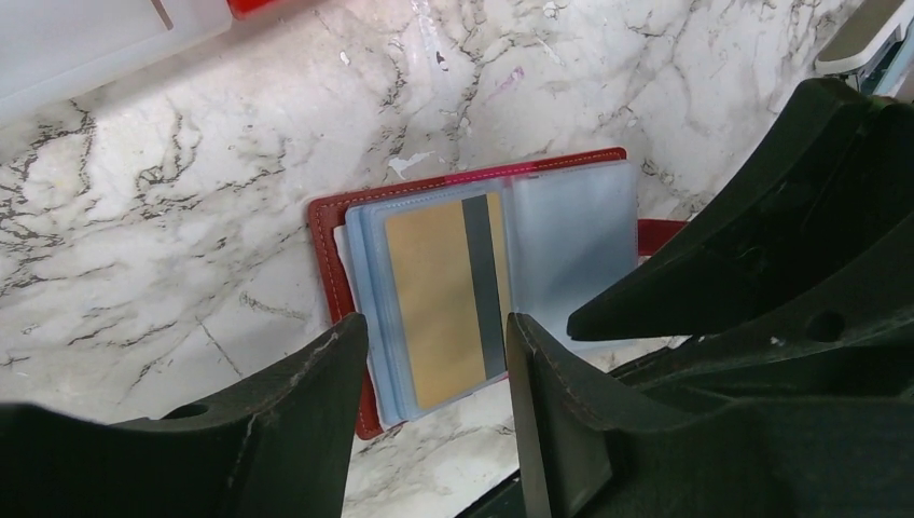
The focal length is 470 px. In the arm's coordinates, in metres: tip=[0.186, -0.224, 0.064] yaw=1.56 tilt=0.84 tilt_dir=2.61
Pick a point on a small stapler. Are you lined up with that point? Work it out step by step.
Small stapler: at (868, 56)
Where the gripper would land if it went straight down: (391, 296)
Error right in the picture: about 0.318 m
Error up in the picture: about 0.124 m
Picture right, in the arm's axes = (cos(yaw), sin(yaw)) = (cos(1.56), sin(1.56)) = (0.011, 1.000)
Picture up, in the arm's axes = (-sin(yaw), cos(yaw)) = (-1.000, 0.011)
Move = error right * picture right + error up * picture up = 0.318 * (0.011, 1.000) + 0.124 * (-1.000, 0.011) = (-0.121, 0.319) m
New position = tip + move = (0.186, -0.224) + (-0.121, 0.319) = (0.065, 0.095) m
Distance to move = sqrt((-0.121)^2 + 0.319^2) = 0.341 m
Lined up (within 0.02 m)? 0.341 >= 0.02, so no
